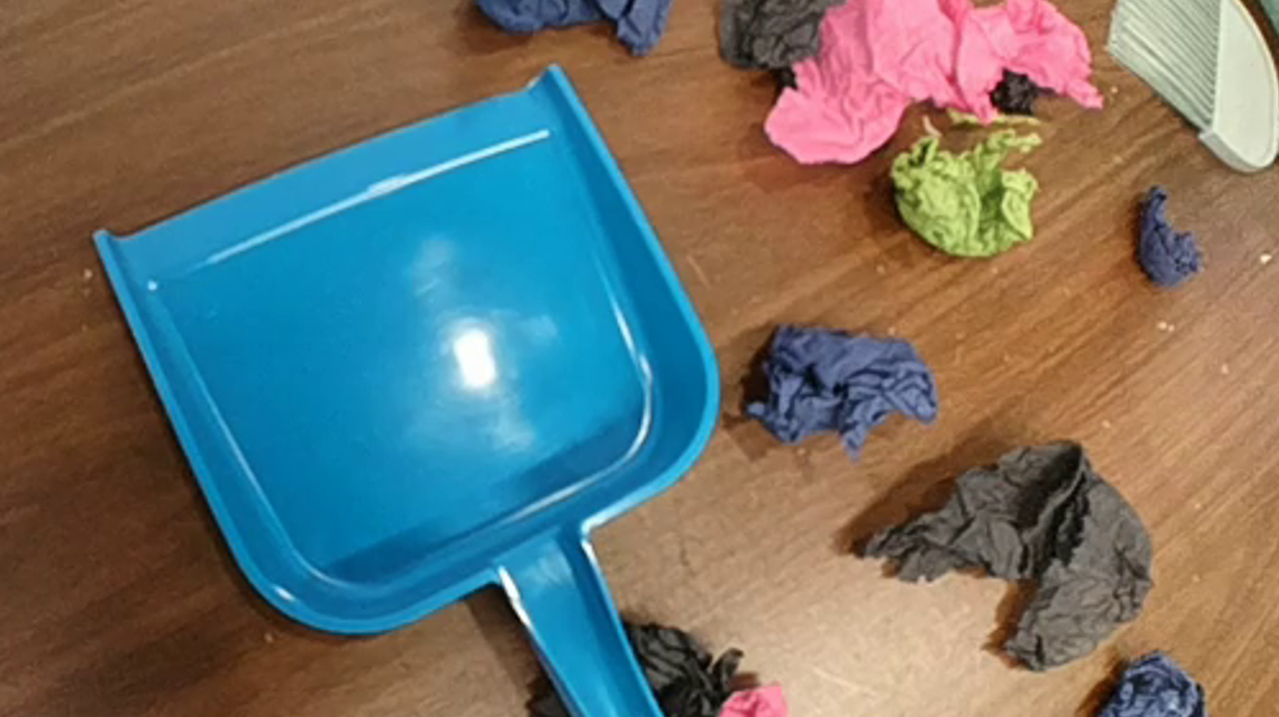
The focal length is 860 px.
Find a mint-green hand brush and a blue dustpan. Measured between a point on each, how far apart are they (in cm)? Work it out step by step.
Mint-green hand brush: at (1185, 32), depth ≈ 30.1 cm
Blue dustpan: at (426, 352), depth ≈ 20.4 cm
Gap across the image ≈ 37.0 cm
Depth gap = 30.1 − 20.4 = 9.7 cm
Straight-line distance = √(gap across the image² + depth gap²) = √(37.0² + 9.7²) = 38.3 cm
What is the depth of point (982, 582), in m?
0.229
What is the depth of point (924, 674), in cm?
22.0
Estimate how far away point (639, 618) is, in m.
0.207
